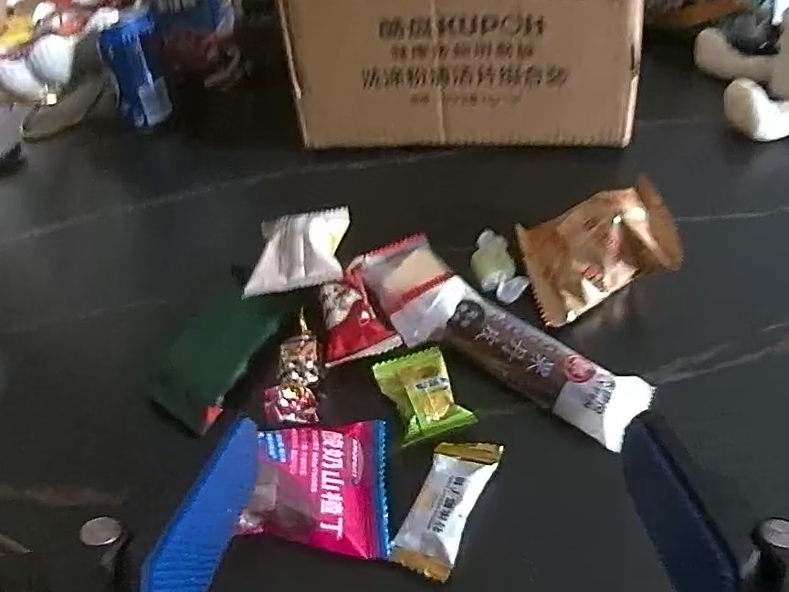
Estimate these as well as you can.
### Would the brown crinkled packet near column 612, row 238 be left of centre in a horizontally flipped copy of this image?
yes

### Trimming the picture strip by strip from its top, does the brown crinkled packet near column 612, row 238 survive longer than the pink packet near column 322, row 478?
no

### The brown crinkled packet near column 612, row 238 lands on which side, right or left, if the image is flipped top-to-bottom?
right

